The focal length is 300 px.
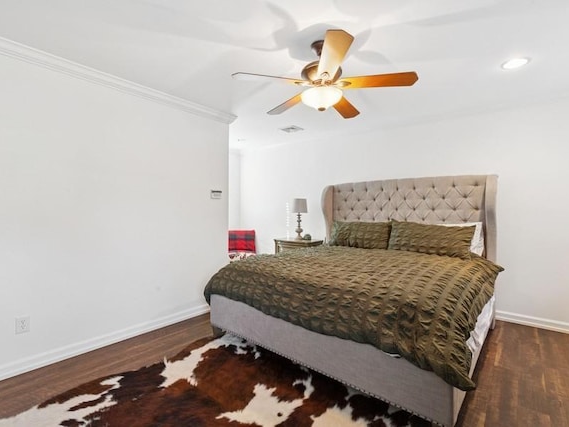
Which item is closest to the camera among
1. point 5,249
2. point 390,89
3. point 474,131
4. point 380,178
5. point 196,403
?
point 196,403

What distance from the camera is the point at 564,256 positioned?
288cm

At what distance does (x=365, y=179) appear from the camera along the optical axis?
4174mm

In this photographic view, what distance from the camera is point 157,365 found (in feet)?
7.32

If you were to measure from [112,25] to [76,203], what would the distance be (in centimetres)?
139

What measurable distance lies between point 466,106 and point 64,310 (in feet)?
14.1

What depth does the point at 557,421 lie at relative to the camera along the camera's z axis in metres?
1.64

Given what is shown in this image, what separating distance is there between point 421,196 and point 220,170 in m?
2.46

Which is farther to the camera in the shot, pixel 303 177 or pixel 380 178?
pixel 303 177

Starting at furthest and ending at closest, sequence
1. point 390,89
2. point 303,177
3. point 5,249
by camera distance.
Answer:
point 303,177, point 390,89, point 5,249

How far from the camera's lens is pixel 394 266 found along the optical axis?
2.22 metres

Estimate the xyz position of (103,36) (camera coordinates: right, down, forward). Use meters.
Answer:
(-1.21, -1.18, 2.01)

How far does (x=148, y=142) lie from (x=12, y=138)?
1024 mm

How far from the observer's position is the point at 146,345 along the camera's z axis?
262 centimetres

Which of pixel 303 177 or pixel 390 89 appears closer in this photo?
pixel 390 89

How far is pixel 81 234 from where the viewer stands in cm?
250

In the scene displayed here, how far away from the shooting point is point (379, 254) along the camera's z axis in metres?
2.83

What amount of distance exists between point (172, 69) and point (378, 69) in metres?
1.68

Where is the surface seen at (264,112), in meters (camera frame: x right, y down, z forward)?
(-0.24, -1.20, 3.55)

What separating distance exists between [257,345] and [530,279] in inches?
111

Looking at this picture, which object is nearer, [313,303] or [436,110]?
[313,303]

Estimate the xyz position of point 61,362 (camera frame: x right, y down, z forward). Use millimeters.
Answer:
(-1725, 1153, 2330)

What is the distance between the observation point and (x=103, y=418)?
1.65 metres
